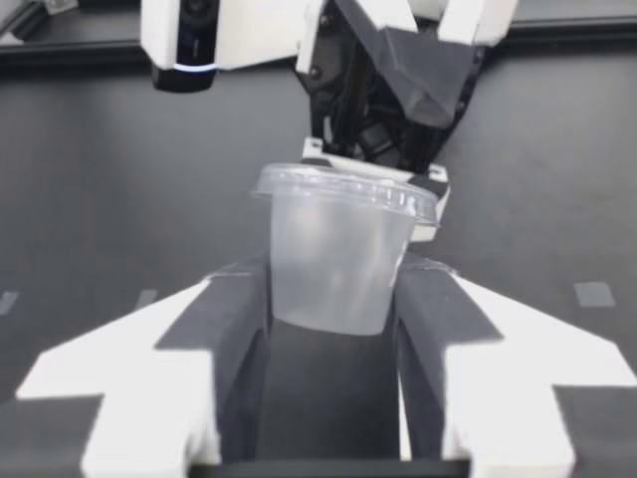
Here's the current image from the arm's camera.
Quick one: depth of pixel (551, 70)?
A. 35.2 cm
B. 22.9 cm
C. 14.9 cm
D. 54.2 cm
Answer: D. 54.2 cm
Tell me the depth offset from pixel (196, 262) to pixel (100, 51).
A. 45.4 cm
B. 23.1 cm
C. 89.1 cm
Answer: B. 23.1 cm
Looking at this photo, what's the depth of pixel (526, 144)?
A. 46.3 cm
B. 97.9 cm
Answer: A. 46.3 cm
Between pixel (10, 349) and pixel (166, 139), which is at greater depth?
A. pixel (10, 349)
B. pixel (166, 139)
Answer: B. pixel (166, 139)
